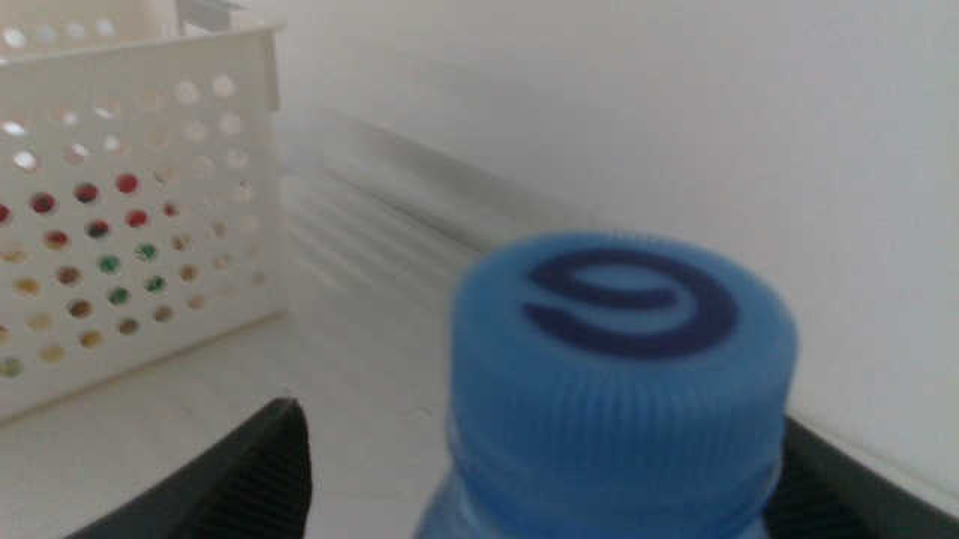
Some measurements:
Operator: What's the straight-line gap from fingertip to the bottle at [670, 387]?
(A) 6.0 centimeters
(B) 19.4 centimeters
(C) 10.8 centimeters
(D) 34.8 centimeters
Robot: (B) 19.4 centimeters
Operator: How far left or right of the fingertips is the basket at [141, 249]?
(A) 15.7 centimeters right
(B) 15.7 centimeters left
Robot: (B) 15.7 centimeters left
Operator: Along the approach direction, how far must the gripper still advance to reach the basket at [141, 249]?
(A) 11.1 centimeters
(B) 30.8 centimeters
(C) 18.5 centimeters
Robot: (C) 18.5 centimeters
